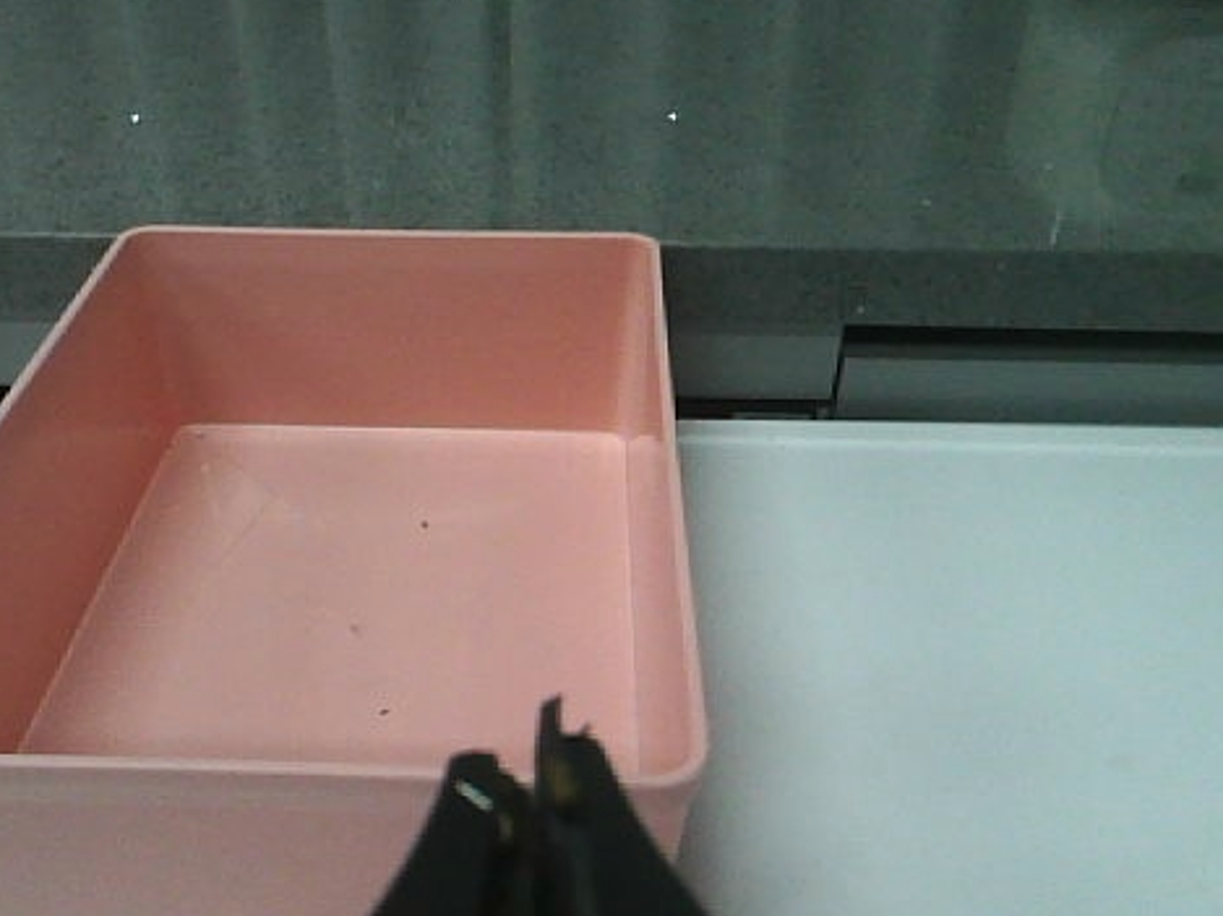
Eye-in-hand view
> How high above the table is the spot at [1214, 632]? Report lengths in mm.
0mm.
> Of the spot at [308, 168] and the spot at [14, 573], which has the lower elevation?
The spot at [14, 573].
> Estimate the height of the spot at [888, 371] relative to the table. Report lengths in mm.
22mm.
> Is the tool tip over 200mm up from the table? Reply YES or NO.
YES.
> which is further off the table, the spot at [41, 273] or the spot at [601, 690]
The spot at [41, 273].
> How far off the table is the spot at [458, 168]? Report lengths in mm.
91mm.
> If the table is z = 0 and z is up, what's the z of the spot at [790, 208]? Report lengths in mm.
92mm.
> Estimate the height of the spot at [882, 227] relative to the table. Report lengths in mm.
91mm.
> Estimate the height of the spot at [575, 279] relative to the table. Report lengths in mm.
85mm.
